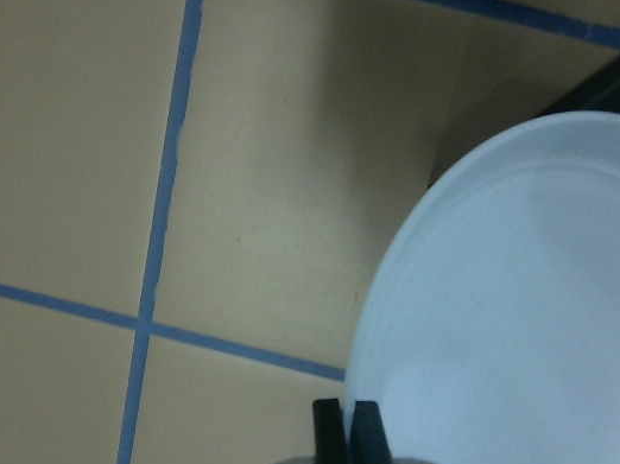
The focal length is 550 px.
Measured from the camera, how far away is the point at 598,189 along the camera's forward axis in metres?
0.198

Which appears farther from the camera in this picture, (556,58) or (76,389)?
(76,389)

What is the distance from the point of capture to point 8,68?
32.1 centimetres

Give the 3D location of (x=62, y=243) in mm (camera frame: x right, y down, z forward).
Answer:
(-158, 8, 350)

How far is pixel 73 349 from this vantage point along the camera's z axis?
14.69 inches

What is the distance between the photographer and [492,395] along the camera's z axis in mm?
205

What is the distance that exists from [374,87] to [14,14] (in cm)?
20.9

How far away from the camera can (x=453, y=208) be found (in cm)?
18.9

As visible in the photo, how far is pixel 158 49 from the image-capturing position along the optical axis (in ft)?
1.018

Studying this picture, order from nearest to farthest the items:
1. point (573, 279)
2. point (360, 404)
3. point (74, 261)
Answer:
point (360, 404)
point (573, 279)
point (74, 261)

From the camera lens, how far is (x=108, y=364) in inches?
14.72

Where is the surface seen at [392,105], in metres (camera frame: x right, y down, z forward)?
(0.046, -0.071, 0.308)

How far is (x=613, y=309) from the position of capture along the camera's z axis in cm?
21.0

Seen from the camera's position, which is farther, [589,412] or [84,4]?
[84,4]

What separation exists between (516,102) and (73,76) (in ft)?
0.824

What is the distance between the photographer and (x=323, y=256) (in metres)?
0.338

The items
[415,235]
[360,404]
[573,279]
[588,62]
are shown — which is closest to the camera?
[360,404]

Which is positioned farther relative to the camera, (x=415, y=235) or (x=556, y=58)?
(x=556, y=58)

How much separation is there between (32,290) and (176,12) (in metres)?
0.203

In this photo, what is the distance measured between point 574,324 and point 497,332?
3.1cm

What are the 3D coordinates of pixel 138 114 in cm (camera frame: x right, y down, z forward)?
(-10.1, -6.9, 32.2)

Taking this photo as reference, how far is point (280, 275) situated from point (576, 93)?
19.5 cm

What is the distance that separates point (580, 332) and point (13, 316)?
34.3cm
